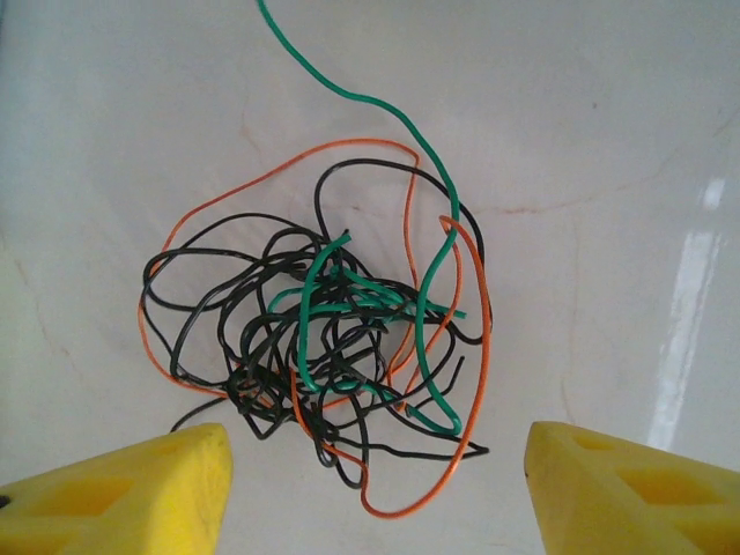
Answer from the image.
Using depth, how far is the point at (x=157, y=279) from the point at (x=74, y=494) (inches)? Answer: 8in
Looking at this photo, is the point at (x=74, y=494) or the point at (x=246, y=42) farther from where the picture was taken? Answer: The point at (x=246, y=42)
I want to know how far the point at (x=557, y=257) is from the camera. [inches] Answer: 8in
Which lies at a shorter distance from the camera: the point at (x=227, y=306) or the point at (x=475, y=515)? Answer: The point at (x=475, y=515)
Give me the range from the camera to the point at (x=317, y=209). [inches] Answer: 9in
